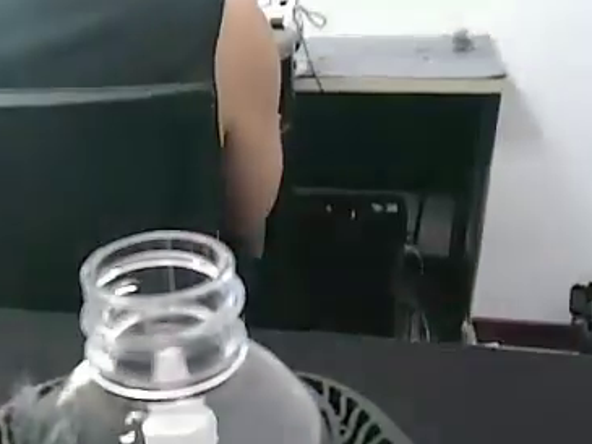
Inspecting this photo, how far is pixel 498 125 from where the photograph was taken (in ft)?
6.029

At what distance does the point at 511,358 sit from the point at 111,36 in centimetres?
43.9

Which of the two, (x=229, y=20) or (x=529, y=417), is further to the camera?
(x=229, y=20)

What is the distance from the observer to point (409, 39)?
2.000 metres

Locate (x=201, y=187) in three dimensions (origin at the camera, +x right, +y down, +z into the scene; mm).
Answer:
(-89, -33, 692)

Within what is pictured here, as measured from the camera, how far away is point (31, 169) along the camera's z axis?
0.628 metres

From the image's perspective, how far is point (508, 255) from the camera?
1943 millimetres

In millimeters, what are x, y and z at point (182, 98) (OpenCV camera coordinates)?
(-97, -106, 625)

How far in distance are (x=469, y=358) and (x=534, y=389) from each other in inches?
1.78

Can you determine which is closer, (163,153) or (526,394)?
(526,394)

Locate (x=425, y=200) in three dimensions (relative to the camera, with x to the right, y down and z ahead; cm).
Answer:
(32.8, -5.4, 192.3)

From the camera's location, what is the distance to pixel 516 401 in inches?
17.28

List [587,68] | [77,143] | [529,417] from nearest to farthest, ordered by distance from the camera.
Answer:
[529,417] < [77,143] < [587,68]

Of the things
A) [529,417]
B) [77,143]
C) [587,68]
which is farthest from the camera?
[587,68]

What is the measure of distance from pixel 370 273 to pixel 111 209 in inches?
52.09

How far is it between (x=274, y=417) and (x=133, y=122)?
0.542 metres

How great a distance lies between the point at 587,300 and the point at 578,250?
12.4cm

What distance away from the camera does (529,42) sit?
1762 millimetres

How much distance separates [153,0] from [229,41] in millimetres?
80

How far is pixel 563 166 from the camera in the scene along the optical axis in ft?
5.947

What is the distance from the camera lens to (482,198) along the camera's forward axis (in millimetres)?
1870

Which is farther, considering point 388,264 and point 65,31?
point 388,264

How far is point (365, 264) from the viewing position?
192.0 centimetres
